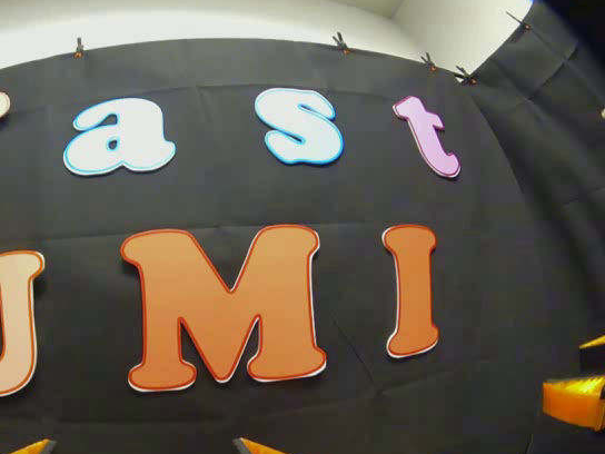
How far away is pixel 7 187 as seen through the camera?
1.868ft

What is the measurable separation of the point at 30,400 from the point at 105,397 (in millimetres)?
160

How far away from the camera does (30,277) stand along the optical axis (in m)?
0.52

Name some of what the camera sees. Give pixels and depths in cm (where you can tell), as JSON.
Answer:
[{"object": "pale wall", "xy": [120, 3]}, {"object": "black cloth wall", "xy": [142, 417], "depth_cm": 52.1}]

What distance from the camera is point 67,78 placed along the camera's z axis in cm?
71.4

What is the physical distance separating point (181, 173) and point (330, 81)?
1.721 ft

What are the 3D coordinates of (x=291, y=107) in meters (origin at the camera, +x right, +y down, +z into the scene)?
(0.000, -0.325, 0.833)

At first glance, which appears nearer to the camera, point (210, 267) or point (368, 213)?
point (210, 267)

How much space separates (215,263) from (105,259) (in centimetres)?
21.1

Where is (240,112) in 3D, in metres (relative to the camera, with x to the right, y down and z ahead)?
(-0.118, -0.301, 0.791)

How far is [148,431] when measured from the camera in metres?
0.52

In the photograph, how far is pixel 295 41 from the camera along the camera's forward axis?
0.94 m

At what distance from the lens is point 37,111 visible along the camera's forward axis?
0.66 meters

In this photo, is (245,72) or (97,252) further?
(245,72)

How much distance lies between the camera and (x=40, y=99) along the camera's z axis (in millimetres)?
674

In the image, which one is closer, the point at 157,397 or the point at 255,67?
the point at 157,397

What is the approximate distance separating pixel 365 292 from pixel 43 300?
65.0 cm

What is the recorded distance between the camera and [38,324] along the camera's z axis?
498 mm
